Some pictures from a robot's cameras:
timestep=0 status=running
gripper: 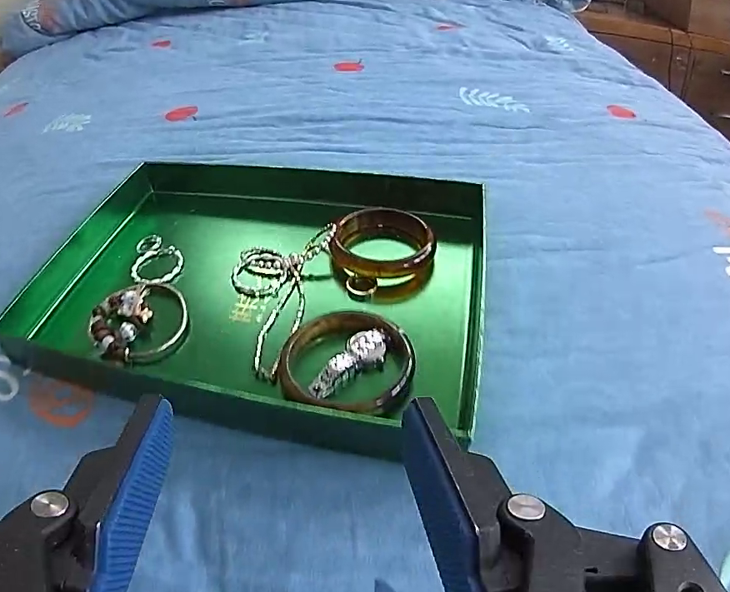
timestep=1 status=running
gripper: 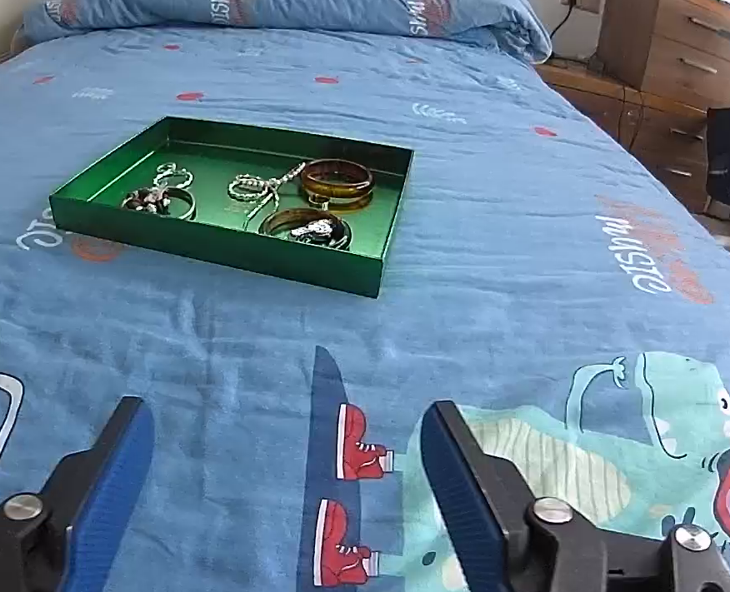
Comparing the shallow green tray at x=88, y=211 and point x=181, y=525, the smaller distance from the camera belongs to point x=181, y=525.
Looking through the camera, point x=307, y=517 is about 24.6 centimetres away.
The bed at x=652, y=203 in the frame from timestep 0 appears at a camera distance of 42.7 centimetres.
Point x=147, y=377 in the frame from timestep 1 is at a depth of 30.0 centimetres.
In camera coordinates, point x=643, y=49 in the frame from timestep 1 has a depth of 147.4 centimetres.
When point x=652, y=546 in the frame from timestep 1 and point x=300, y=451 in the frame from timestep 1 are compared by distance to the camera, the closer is point x=652, y=546 in the frame from timestep 1.
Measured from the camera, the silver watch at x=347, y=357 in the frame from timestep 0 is 28.9 centimetres away.
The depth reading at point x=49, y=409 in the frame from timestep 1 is 27.1 centimetres.
